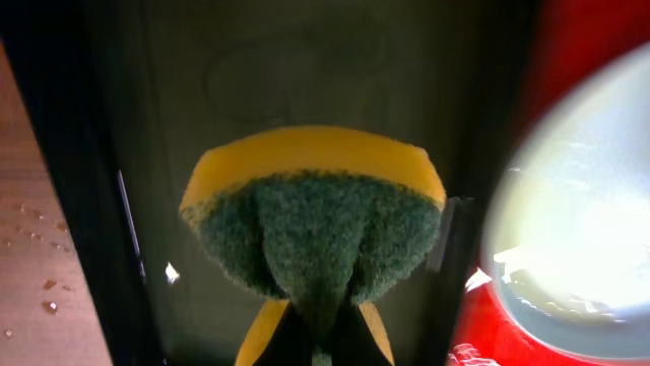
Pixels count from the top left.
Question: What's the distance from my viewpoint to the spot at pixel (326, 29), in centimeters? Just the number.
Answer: 14.7

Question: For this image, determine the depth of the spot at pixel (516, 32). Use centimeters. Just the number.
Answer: 14.2

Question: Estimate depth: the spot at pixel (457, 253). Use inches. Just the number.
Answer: 6.6

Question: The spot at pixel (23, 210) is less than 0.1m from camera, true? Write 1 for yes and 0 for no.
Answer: 0

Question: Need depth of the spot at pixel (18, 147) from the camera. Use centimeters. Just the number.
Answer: 18.0

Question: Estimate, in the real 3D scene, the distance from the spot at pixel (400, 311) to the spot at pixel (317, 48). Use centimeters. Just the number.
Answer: 16.3

